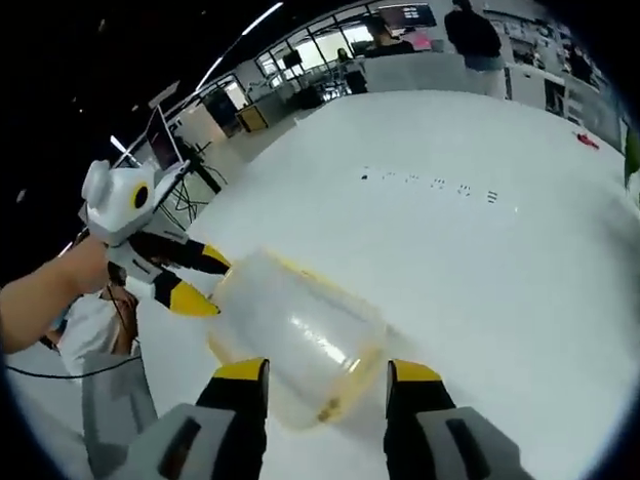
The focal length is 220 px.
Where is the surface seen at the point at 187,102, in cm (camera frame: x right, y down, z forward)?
(-361.5, -387.6, 420.2)

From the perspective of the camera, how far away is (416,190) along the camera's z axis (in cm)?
28.9

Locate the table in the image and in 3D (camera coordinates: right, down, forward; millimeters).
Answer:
[507,249], at (210, 6, 175)

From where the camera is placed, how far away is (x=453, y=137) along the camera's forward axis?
1.119ft

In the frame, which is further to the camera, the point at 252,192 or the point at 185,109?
the point at 185,109

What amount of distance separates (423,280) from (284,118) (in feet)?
16.746

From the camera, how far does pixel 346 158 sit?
42.7 cm

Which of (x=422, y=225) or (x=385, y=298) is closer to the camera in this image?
(x=385, y=298)

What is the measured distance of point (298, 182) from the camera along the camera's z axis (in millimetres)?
439

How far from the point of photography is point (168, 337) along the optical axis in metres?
0.319

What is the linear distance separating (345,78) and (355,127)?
3746 mm

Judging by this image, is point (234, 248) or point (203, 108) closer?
point (234, 248)

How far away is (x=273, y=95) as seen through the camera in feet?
13.115

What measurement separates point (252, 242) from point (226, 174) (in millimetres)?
3496

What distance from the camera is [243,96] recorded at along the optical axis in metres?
4.640

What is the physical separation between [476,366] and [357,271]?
16.7 cm

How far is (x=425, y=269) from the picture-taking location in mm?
211

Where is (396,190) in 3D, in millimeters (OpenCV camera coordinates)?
(114, -76, 305)
